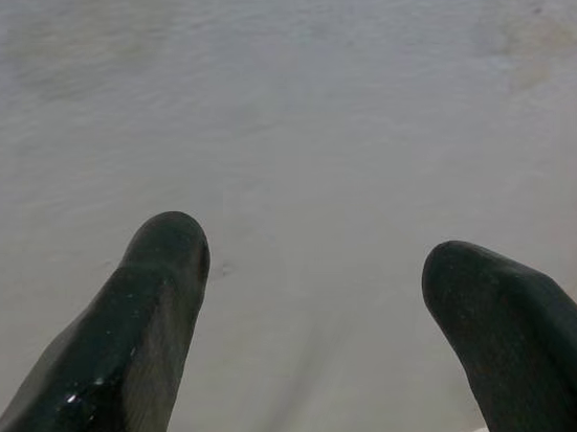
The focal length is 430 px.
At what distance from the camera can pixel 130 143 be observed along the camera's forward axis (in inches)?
8.09

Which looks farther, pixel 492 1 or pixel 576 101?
pixel 576 101

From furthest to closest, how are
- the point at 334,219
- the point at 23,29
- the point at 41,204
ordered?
the point at 334,219, the point at 41,204, the point at 23,29

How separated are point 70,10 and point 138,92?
39 millimetres

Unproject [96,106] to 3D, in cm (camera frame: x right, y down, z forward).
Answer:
(-8.4, -4.8, 19.0)

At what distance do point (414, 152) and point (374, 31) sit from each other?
9.0cm

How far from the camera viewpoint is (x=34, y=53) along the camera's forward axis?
0.560 feet

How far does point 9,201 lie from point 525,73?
319 mm

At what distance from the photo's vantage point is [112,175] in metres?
0.21

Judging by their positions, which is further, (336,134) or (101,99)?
(336,134)

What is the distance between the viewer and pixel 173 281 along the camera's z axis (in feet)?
0.25

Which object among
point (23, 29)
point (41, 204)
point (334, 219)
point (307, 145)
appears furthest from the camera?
point (334, 219)

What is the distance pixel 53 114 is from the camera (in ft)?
0.61

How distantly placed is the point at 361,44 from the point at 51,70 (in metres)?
0.15

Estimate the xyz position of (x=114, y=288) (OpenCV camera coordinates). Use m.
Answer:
(-0.028, 0.012, 0.069)

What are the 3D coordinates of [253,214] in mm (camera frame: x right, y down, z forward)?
(-21, -1, 258)

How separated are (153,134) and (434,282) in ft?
0.51

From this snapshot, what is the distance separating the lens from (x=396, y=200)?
30.5 centimetres

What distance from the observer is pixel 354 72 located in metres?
0.24

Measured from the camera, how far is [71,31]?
0.17m

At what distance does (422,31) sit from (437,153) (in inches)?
3.43

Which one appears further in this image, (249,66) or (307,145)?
(307,145)

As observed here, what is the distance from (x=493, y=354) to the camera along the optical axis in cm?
7.5
